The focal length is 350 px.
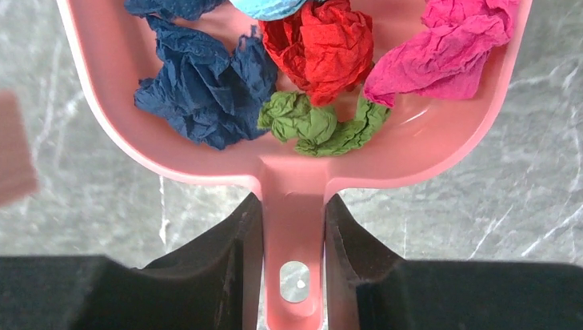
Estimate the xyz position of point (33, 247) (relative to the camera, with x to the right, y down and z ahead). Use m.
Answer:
(-0.341, 0.109, 0.477)

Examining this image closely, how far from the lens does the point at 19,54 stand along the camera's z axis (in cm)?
41.5

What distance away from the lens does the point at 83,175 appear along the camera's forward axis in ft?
1.431

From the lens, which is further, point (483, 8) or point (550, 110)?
point (550, 110)

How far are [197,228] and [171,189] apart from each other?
5.6 cm

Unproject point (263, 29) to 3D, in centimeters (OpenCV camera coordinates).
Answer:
(-0.9, -4.2, 10.7)

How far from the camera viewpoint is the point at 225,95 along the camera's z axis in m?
0.126

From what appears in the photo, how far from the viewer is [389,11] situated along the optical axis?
0.120 metres

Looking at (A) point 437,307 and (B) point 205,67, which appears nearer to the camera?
(A) point 437,307

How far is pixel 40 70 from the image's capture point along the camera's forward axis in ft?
1.361

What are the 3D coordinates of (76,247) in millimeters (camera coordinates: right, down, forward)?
(-278, 106, 464)

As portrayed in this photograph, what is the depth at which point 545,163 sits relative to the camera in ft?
1.090

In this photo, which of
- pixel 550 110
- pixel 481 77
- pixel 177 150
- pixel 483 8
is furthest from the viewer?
pixel 550 110

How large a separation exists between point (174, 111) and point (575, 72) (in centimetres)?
36.6

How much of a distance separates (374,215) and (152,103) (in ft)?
0.979

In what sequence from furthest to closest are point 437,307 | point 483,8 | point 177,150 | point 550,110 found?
point 550,110
point 177,150
point 483,8
point 437,307

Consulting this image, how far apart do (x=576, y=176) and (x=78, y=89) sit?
54.6 centimetres

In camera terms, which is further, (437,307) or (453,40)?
(453,40)

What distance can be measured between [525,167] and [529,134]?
34 mm

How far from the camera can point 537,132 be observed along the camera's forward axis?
327mm

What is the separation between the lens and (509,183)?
34.3 cm

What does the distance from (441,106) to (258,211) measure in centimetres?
7.8

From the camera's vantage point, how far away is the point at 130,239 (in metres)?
0.444
